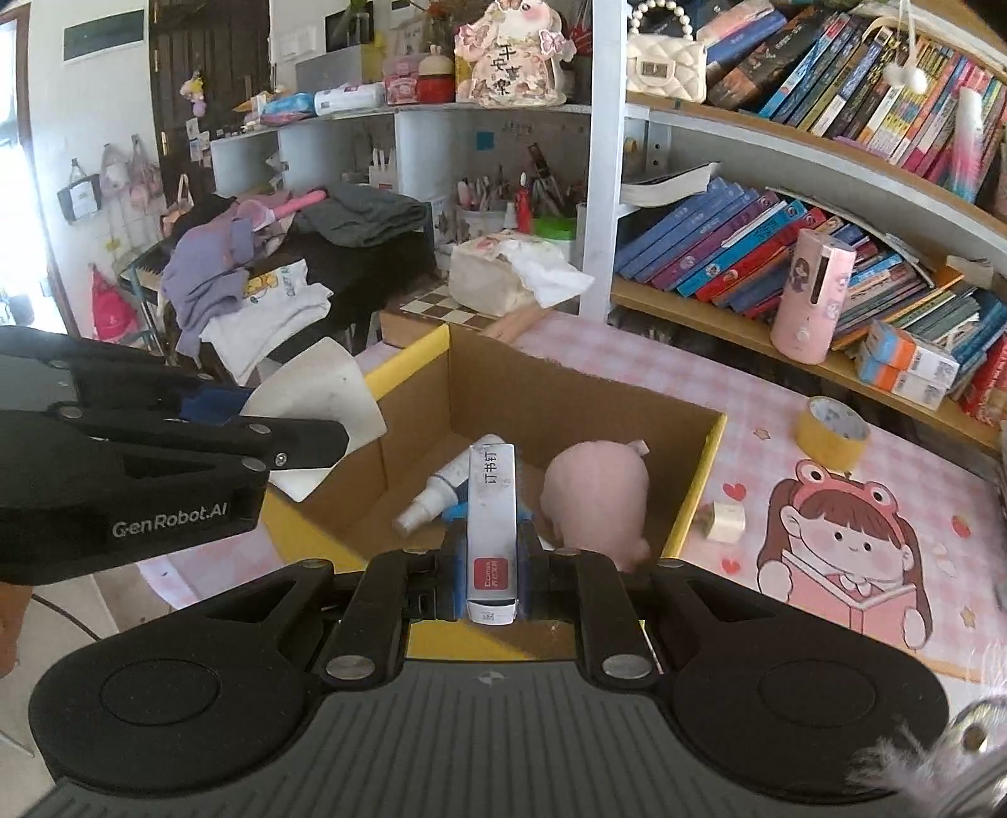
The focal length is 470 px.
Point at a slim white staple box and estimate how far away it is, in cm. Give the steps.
Position in the image: (493, 529)
Endpoints: (467, 531), (517, 530)
Apparent size = sqrt((517 - 467)**2 + (531 - 530)**2) = 50 px
Actual size ~ 1.4 cm
Distance from the camera = focal length * actual size / apparent size = 470 * 1.4 / 50 = 13.2 cm
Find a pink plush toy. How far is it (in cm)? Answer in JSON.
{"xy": [595, 498], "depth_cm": 30.0}
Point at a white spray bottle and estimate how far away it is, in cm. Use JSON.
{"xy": [441, 491], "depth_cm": 35.7}
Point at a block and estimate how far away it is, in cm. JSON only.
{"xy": [321, 409], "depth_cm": 16.5}
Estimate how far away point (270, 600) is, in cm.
7.7
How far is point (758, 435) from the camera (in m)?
0.455
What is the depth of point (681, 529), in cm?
21.6
